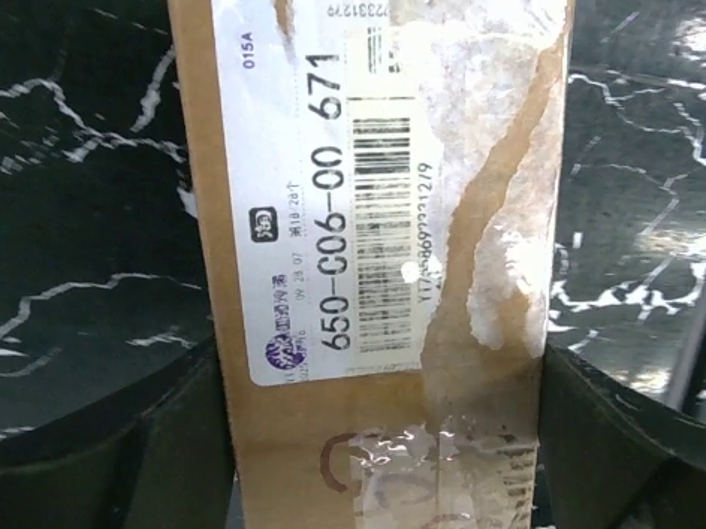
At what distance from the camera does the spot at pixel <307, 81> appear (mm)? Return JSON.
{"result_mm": 105}
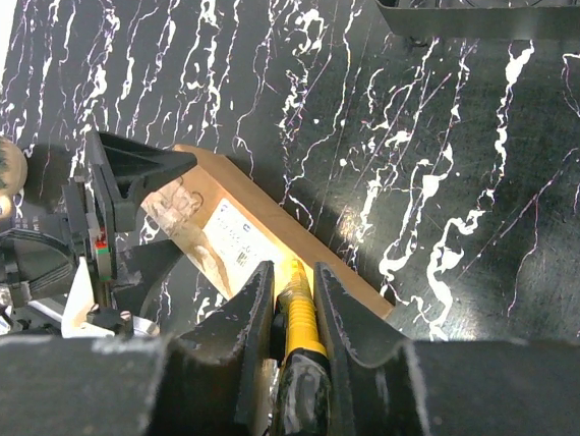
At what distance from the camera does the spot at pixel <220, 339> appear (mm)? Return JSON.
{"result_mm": 78}
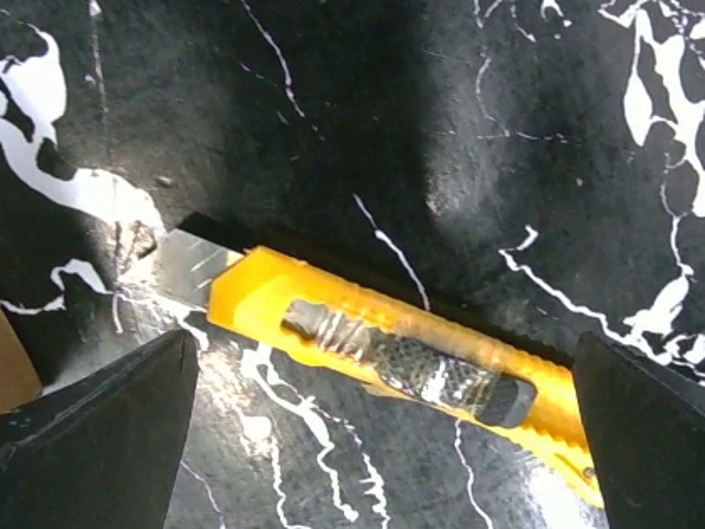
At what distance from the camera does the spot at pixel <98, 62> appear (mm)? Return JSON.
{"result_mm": 148}
